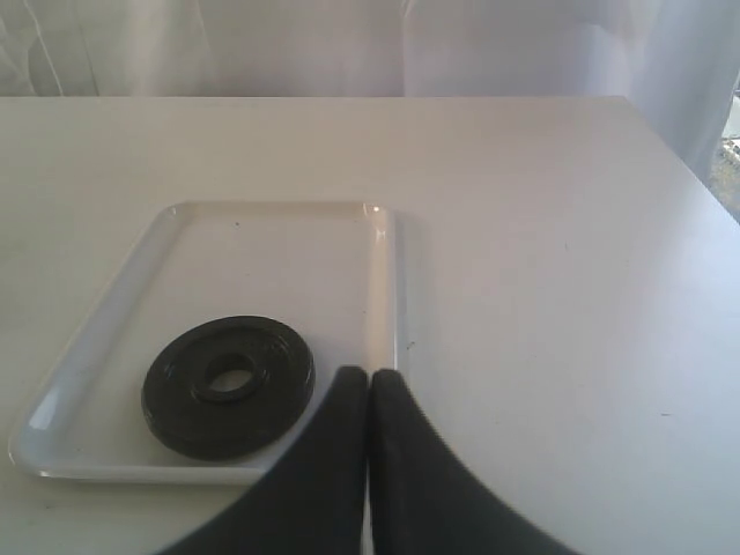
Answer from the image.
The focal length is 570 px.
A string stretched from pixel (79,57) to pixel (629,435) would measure 71.2 cm.
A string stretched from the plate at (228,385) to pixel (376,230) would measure 18.2 cm.
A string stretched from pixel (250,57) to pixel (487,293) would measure 45.2 cm.
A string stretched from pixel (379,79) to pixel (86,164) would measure 34.2 cm.
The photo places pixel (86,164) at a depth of 57.3 cm.
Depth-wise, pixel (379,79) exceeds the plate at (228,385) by 36.1 cm.
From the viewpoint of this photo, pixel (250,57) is 68.7 cm away.
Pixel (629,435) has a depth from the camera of 30.1 cm.
